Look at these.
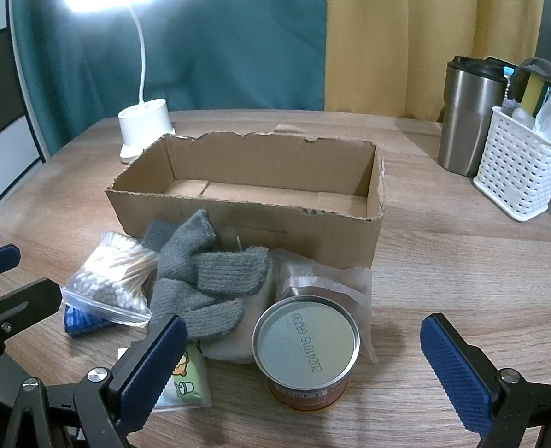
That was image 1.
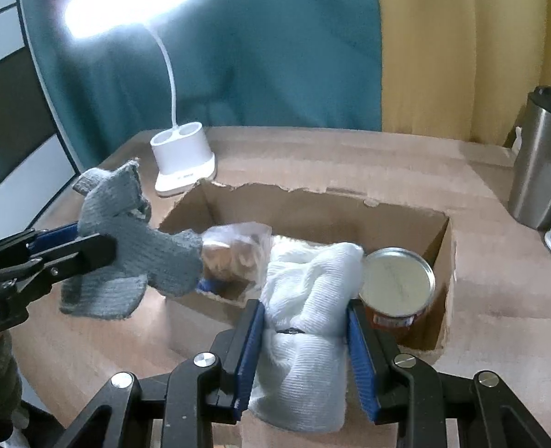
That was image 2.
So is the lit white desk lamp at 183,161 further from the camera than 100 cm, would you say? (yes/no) No
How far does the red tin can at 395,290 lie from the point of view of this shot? 16.7 cm
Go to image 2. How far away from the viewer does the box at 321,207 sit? 25.5 cm
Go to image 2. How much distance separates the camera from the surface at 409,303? 15.8 cm
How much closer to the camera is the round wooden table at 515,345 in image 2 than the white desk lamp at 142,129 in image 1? 27.8 cm
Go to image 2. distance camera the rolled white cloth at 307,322 10.6 cm
